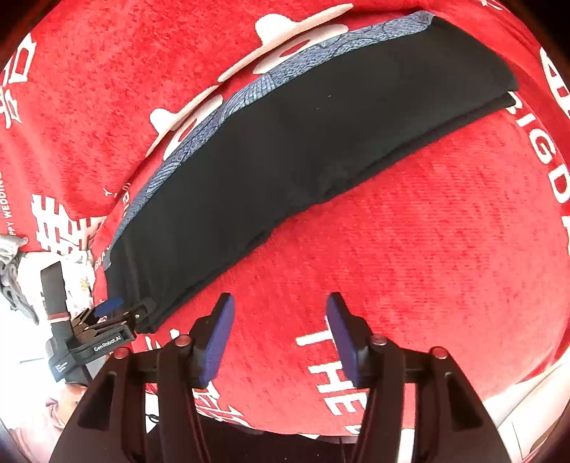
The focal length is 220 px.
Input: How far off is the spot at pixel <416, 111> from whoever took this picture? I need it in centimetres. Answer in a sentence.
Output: Relative to the camera, the spot at pixel <416, 111> sits at a depth of 12.4cm.
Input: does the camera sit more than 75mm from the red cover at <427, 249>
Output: yes
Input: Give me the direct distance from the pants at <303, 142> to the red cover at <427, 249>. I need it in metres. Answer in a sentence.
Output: Measured in 3D, the distance from the pants at <303, 142> to the red cover at <427, 249> is 0.122m.
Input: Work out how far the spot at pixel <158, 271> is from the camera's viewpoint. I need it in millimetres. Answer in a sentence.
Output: The distance between the lens and the spot at pixel <158, 271> is 246mm.
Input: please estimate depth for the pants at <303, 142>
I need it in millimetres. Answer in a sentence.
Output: The distance between the lens and the pants at <303, 142> is 163mm.
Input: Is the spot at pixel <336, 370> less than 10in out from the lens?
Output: yes
